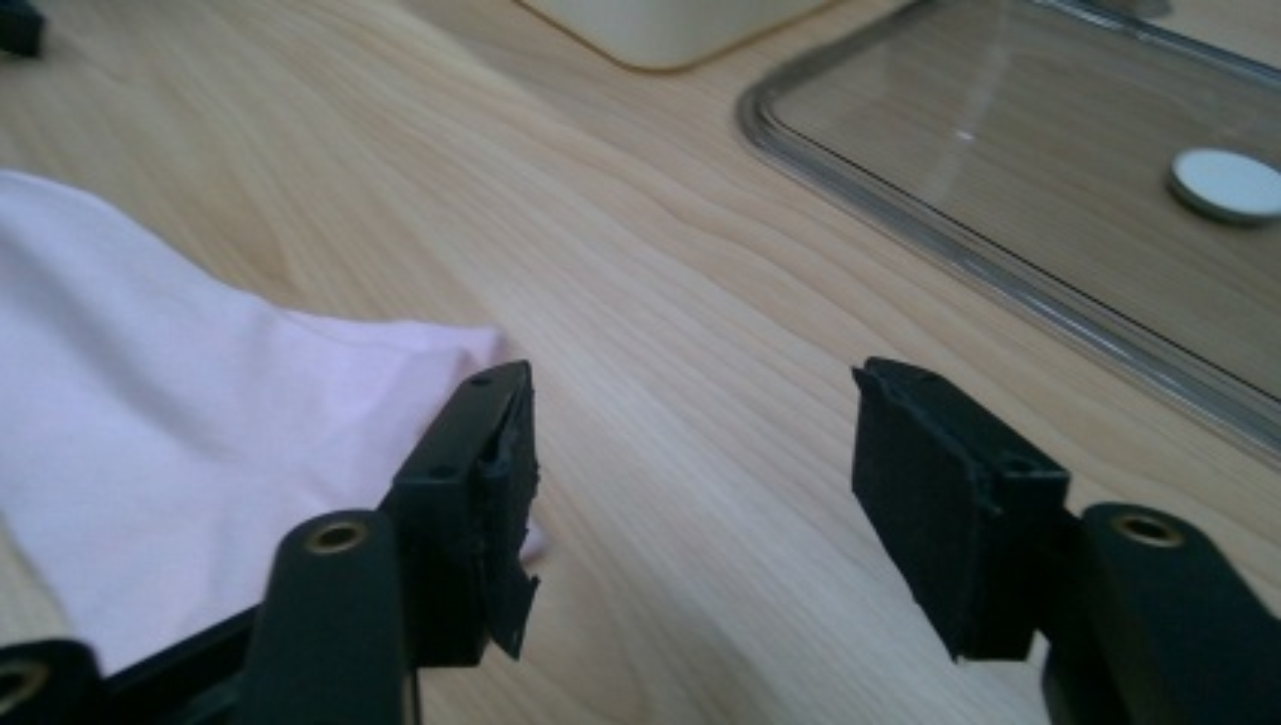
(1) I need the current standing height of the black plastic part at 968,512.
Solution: It's 7.0 cm tall.
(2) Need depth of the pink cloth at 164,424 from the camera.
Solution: Approximately 16.2 cm.
